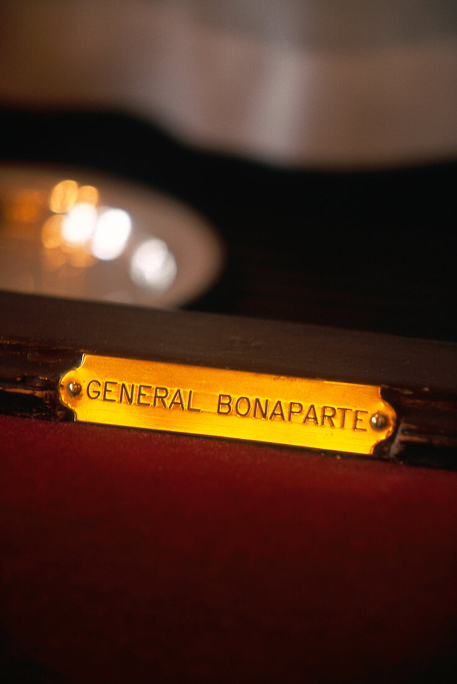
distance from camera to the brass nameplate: 0.155 metres
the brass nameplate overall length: 0.074 metres
